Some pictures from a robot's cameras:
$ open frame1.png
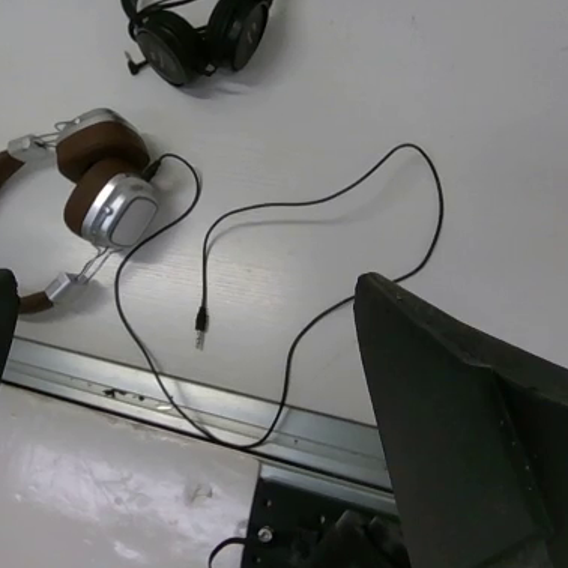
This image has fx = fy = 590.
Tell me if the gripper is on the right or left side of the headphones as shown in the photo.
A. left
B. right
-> B
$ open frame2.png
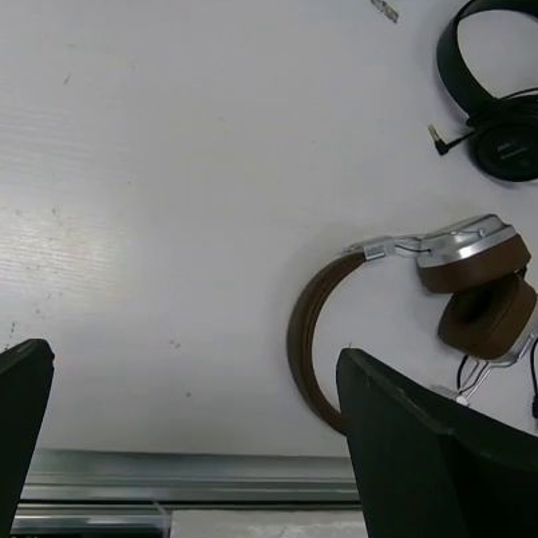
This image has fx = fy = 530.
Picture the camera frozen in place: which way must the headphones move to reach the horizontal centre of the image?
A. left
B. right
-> A
